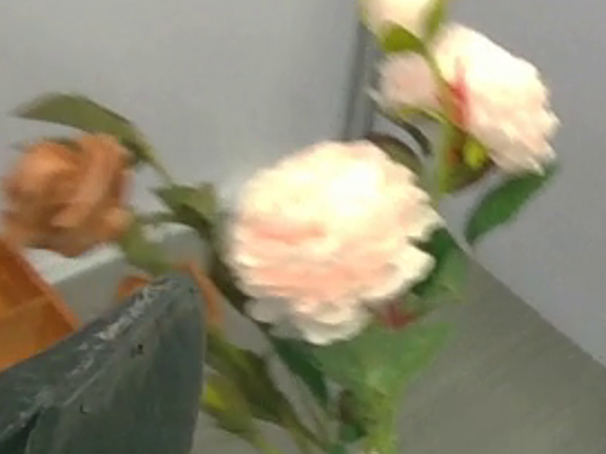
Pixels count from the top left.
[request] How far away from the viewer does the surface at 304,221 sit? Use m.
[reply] It's about 0.343 m away.
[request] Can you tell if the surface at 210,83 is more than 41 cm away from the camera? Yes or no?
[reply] yes
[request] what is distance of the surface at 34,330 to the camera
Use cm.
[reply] The depth is 76.9 cm.
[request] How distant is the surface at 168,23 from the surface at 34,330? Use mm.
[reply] Close to 265 mm.
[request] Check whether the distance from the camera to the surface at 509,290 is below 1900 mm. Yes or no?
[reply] yes
